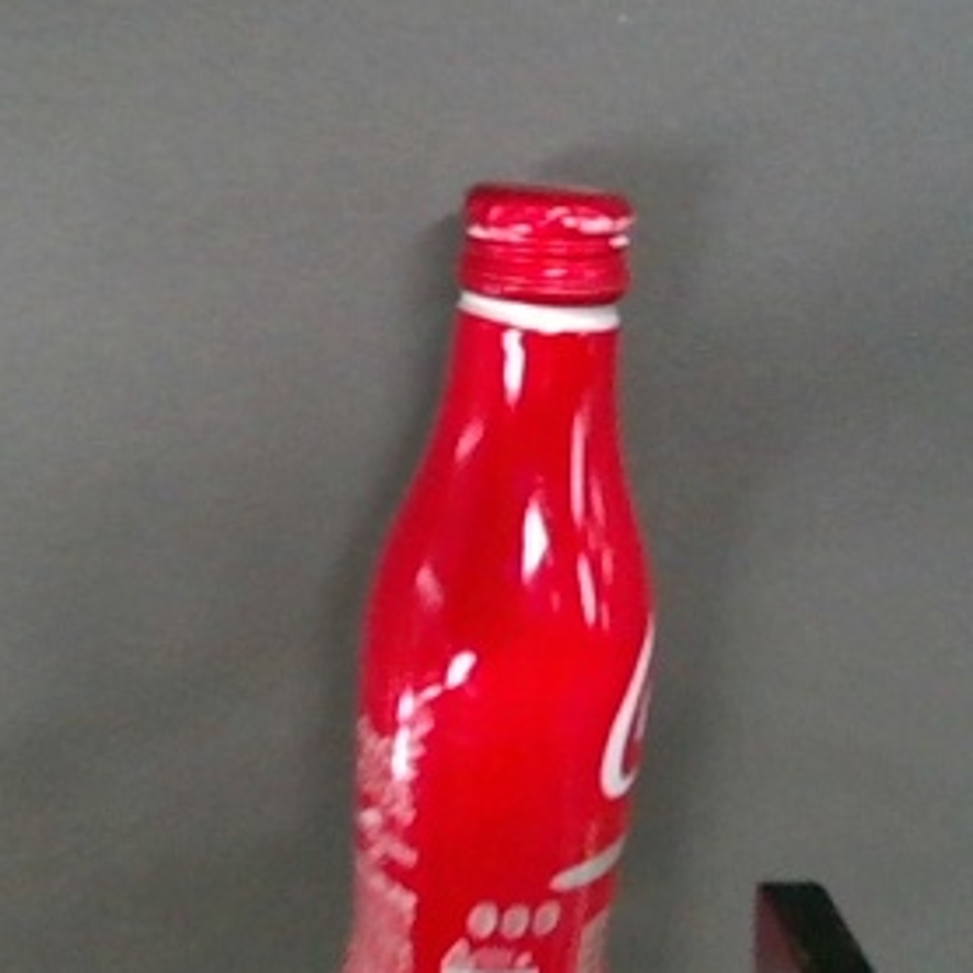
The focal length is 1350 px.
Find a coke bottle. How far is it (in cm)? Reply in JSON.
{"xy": [509, 617], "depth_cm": 22.0}
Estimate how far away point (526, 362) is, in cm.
21.8
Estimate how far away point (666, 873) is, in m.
0.28
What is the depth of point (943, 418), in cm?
26.0
